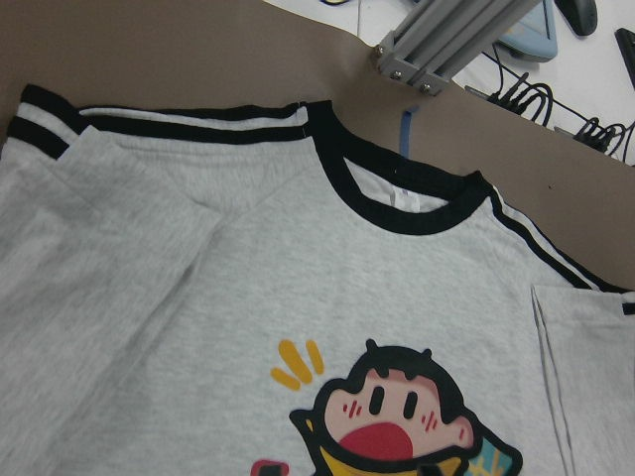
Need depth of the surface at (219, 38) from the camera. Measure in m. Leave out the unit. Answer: 0.350
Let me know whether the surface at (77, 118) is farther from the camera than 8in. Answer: Yes
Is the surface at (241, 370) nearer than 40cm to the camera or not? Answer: Yes
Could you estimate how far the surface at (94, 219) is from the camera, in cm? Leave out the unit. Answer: 27.0
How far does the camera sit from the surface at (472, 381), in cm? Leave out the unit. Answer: 35.6
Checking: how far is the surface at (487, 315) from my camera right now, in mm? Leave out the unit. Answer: 384
